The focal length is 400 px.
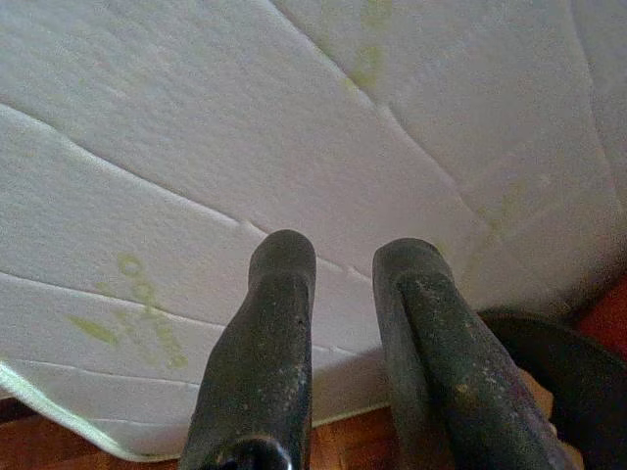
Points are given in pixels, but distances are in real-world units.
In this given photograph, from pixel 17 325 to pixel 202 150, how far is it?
0.581ft

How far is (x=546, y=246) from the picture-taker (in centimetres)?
36.8

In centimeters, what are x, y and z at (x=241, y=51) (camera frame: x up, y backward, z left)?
(7.2, -15.4, 2.9)

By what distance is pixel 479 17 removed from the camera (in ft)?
0.552

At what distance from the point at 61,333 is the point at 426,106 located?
10.69 inches

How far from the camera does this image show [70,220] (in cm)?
19.4

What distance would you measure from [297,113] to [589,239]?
34.7cm

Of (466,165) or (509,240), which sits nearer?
(466,165)

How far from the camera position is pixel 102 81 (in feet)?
0.486

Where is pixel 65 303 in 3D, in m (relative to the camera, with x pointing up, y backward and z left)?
(-0.042, -0.242, 0.155)

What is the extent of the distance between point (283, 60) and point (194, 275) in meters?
0.149

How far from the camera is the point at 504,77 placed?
19.7 centimetres

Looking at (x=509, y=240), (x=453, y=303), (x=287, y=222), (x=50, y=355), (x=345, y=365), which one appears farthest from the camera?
(x=345, y=365)

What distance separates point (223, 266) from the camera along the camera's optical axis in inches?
10.03

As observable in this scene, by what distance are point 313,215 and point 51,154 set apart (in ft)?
0.442

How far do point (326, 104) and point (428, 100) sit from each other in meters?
0.053

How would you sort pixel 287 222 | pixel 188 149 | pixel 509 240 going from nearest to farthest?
pixel 188 149 → pixel 287 222 → pixel 509 240

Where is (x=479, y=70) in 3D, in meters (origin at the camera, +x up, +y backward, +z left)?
(0.080, -0.190, -0.079)

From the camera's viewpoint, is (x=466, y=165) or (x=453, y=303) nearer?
(x=453, y=303)

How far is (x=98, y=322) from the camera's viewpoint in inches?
10.50

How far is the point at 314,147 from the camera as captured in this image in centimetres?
19.9

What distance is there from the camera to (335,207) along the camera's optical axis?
0.782ft

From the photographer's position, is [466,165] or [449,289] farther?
[466,165]
